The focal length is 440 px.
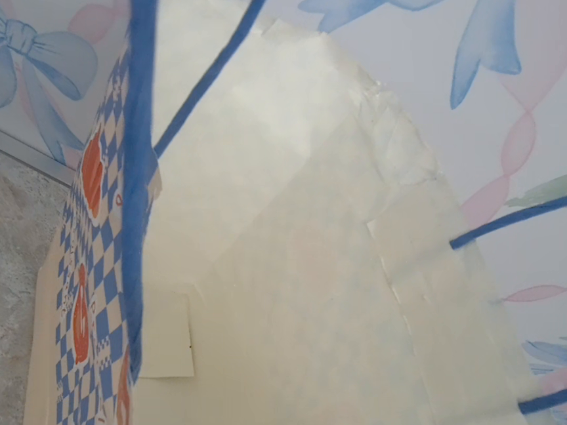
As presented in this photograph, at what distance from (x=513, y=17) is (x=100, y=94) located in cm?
33.5

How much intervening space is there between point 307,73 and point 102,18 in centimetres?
20.3

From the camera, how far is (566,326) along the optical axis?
0.62 metres

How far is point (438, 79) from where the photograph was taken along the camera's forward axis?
413mm

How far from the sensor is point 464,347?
234 mm

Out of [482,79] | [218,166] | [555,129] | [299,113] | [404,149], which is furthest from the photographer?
[555,129]

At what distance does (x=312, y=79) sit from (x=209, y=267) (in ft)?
0.64

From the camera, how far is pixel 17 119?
43.4 centimetres

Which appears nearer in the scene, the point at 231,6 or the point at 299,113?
the point at 231,6

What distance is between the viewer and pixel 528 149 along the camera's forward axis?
17.99 inches

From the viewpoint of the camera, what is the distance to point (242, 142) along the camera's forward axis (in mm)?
312

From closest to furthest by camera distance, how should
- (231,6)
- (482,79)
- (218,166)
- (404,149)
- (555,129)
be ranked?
(231,6)
(404,149)
(218,166)
(482,79)
(555,129)

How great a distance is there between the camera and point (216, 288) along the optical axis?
15.87 inches

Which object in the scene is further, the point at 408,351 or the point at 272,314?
the point at 272,314

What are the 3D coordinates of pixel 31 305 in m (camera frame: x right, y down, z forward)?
(-0.223, 0.076, 0.346)

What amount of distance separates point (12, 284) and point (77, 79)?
193mm

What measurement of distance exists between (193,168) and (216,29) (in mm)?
105

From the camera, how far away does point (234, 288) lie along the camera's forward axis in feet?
1.26

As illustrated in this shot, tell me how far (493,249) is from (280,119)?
0.34 m

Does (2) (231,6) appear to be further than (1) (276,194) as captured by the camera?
No

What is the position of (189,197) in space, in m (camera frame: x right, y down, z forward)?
(-0.076, -0.011, 0.349)

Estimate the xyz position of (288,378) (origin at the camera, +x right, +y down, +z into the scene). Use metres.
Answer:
(0.003, 0.114, 0.319)

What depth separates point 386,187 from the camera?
11.10 inches
